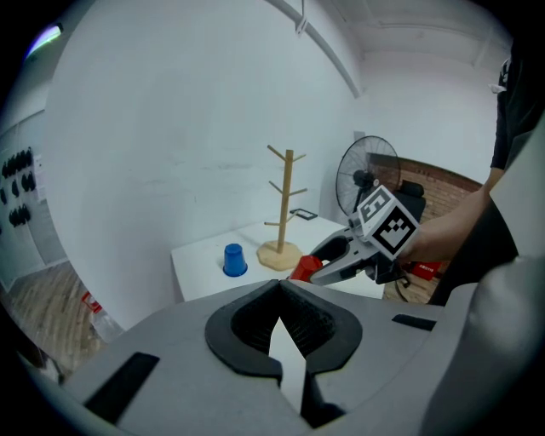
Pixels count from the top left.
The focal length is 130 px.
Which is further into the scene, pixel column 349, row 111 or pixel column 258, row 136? pixel column 349, row 111
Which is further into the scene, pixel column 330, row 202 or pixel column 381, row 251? pixel column 330, row 202
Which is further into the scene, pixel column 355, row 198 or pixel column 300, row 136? pixel column 355, row 198
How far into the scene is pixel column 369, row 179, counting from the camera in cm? 101.2
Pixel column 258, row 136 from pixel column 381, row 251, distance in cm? 60.8
